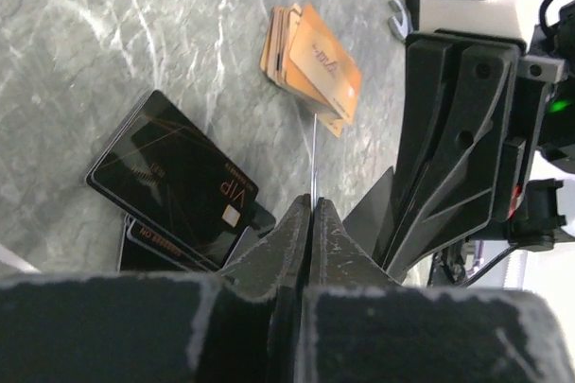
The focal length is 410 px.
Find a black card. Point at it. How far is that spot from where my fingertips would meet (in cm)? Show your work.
Where the fingertips would meet: pixel (316, 206), depth ~ 14.9 cm
Black card: pixel (163, 172), depth ~ 19.3 cm
Forward = object depth - fingertip depth = 19.3 - 14.9 = 4.4 cm
Right of the fingertips ~ -7.5 cm
Down from the fingertips ~ -1.1 cm
Total distance = sqrt(forward**2 + right**2 + down**2) = sqrt(4.4**2 + (-7.5)**2 + (-1.1)**2) = 8.8 cm
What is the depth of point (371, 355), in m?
0.030
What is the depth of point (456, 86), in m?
0.206
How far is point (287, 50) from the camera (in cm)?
27.0
